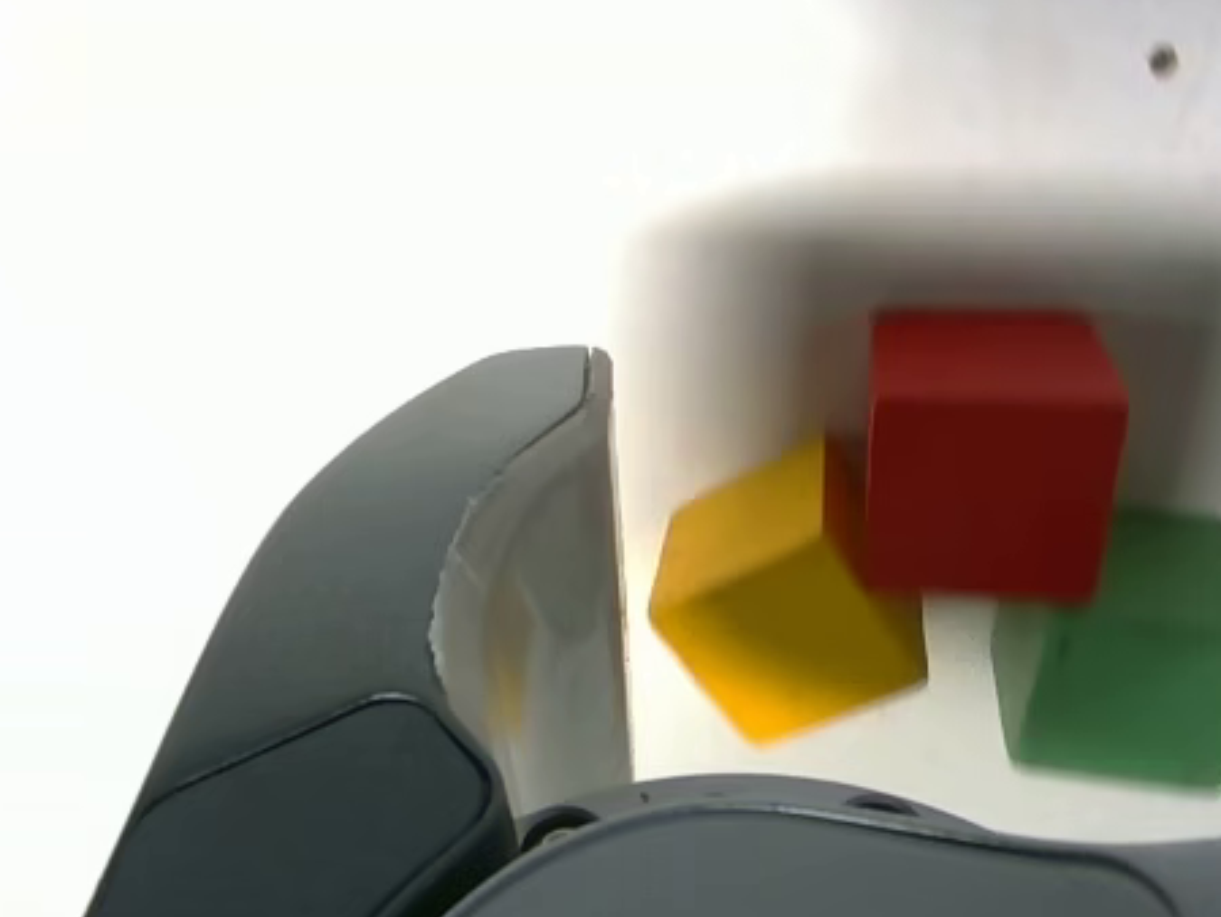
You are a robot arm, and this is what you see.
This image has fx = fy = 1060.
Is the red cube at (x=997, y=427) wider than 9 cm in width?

No.

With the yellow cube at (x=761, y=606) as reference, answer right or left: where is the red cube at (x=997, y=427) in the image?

right

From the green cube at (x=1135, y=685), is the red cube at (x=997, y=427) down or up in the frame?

up

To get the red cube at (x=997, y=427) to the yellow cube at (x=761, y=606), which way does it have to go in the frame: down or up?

down

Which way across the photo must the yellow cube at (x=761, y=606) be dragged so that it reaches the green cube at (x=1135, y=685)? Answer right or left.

right

